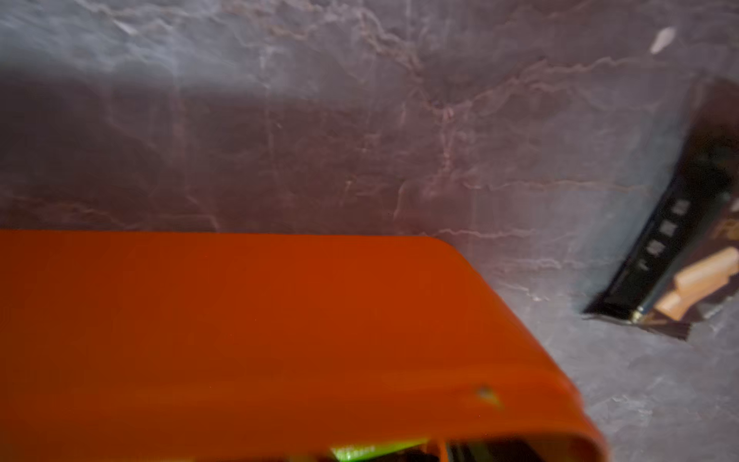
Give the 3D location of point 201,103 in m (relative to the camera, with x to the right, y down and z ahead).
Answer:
(-0.045, -0.032, 0.072)

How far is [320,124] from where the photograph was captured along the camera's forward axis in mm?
78

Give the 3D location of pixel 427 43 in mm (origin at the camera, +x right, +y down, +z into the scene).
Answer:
(18, -48, 74)

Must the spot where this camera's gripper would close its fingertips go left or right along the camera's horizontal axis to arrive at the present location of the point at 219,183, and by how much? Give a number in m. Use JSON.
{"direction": "left", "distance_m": 0.046}

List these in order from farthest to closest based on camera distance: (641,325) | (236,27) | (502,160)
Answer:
(641,325), (502,160), (236,27)

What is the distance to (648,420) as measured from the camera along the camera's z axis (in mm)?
168

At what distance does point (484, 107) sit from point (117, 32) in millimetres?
101

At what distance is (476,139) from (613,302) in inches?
3.86

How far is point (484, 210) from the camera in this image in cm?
9.6

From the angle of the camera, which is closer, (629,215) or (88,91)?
(88,91)

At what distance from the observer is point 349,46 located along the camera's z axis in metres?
0.071

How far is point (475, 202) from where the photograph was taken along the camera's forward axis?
0.309 ft

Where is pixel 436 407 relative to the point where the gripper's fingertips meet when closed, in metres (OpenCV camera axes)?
(0.011, -0.024, -0.055)

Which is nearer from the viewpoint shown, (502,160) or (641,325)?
(502,160)

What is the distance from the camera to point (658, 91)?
0.087 m

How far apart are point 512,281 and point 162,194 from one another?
132 mm

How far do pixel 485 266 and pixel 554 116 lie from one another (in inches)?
2.14

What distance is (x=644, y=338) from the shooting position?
0.136m

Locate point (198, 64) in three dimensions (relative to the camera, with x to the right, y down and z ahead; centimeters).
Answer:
(-4.4, -4.0, 6.9)

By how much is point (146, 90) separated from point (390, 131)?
0.221 ft

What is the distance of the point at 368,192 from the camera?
0.087 metres

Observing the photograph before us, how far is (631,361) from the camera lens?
142 millimetres

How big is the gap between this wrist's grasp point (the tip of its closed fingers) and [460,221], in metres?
0.063

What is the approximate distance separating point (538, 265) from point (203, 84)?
0.133 m

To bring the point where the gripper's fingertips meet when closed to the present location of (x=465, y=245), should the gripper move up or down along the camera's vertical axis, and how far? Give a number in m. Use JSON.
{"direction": "up", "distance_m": 0.044}

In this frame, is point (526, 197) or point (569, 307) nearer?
point (526, 197)

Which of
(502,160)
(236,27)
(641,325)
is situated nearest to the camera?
(236,27)
